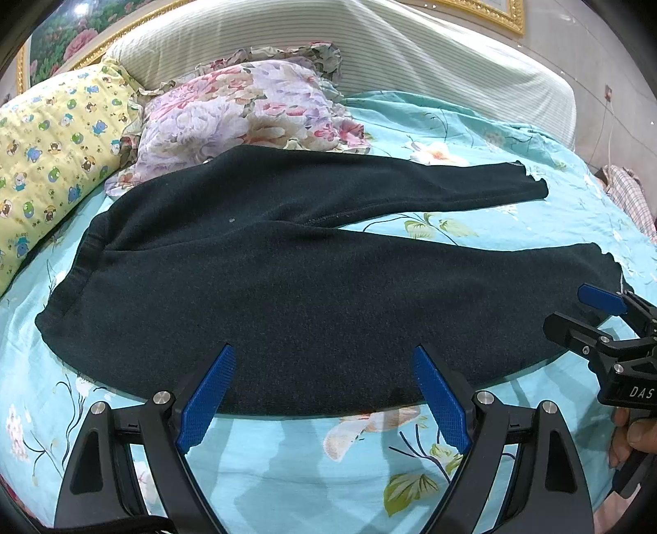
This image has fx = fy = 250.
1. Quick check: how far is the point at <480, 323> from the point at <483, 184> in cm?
Roughly 25.0 cm.
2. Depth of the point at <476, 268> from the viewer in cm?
I'd estimate 19.8 cm.
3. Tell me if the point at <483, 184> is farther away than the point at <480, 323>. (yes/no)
yes
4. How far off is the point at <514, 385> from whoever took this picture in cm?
Roughly 12.9 cm.
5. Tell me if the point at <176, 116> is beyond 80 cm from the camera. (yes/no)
no
